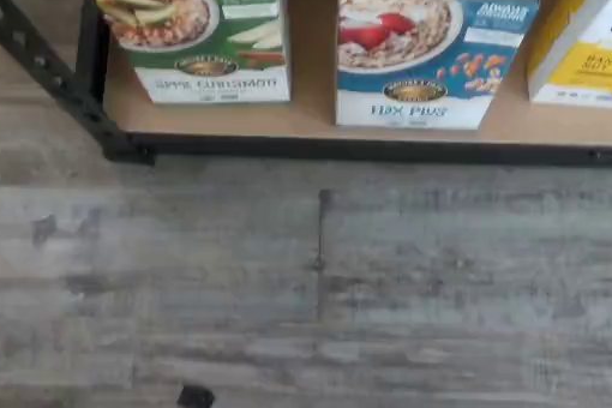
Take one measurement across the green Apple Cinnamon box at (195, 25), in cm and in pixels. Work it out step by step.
True size ≈ 12.5 cm
Edge pixels: (111, 25), (286, 25)
Size in pixels = 286 - 111 = 175 px
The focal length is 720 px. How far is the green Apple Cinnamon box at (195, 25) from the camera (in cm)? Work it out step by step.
Distance from the camera = focal length · true size / size in pixels = 720 · 12.5 / 175 = 51.4 cm
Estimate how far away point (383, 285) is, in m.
0.704
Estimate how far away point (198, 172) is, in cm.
73.6
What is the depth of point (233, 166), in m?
0.735
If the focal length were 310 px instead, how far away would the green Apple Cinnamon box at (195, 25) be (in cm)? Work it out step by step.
Distance from the camera = focal length · true size / size in pixels = 310 · 12.5 / 175 = 22.1 cm
